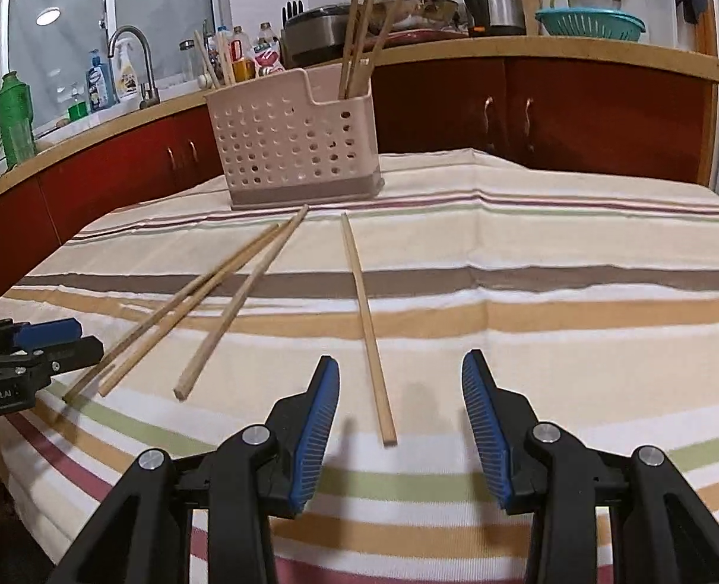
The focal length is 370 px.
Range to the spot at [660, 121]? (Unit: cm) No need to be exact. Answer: 38
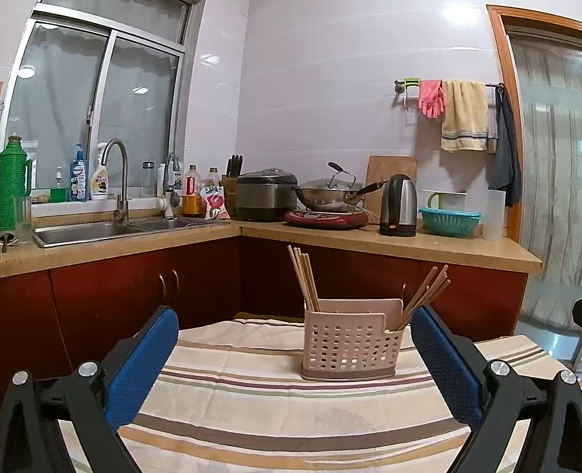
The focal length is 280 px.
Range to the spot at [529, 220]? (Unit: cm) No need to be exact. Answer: 115
